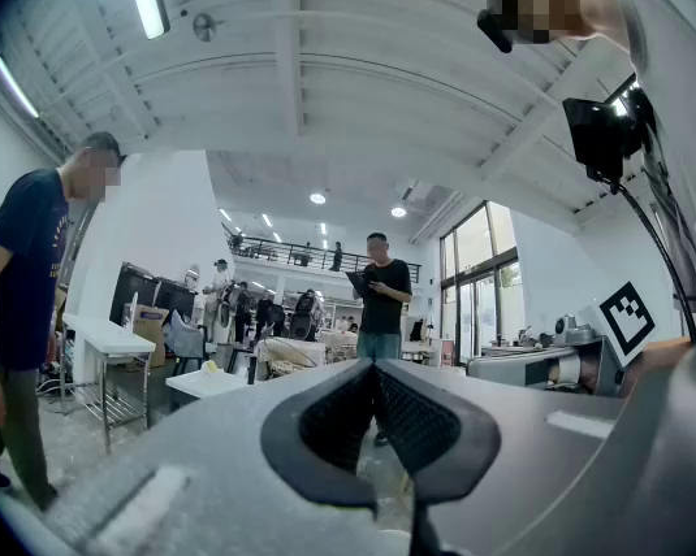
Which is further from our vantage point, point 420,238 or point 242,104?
point 420,238

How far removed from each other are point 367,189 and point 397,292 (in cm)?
596.7

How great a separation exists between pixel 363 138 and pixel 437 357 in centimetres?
550.4

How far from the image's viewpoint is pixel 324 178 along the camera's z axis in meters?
6.395

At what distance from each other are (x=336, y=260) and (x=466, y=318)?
487.1cm

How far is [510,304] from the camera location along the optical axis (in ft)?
10.988

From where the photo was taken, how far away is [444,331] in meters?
5.788

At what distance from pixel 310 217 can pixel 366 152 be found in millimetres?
6299

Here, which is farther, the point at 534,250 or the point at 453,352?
the point at 453,352

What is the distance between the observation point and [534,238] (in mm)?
2526

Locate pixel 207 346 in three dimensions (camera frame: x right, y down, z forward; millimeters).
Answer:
(-1526, 750, 1880)

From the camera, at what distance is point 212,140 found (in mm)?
1486

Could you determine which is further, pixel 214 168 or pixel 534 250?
pixel 214 168

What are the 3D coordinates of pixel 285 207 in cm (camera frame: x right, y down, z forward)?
(-251.9, -278.4, 739.9)

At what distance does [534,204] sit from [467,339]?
4110 mm

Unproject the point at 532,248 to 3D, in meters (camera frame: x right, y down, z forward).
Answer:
(3.218, -0.469, 2.549)

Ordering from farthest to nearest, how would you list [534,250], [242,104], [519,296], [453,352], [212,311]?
1. [453,352]
2. [212,311]
3. [519,296]
4. [534,250]
5. [242,104]

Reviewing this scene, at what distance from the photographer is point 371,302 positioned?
5.404 feet

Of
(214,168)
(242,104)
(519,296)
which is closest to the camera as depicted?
(242,104)

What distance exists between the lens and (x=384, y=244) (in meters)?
1.649

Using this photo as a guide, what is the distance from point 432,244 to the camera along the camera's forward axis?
7.037 meters

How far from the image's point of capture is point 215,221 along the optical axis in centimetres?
394.1

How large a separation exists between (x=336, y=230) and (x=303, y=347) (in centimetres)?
628.3
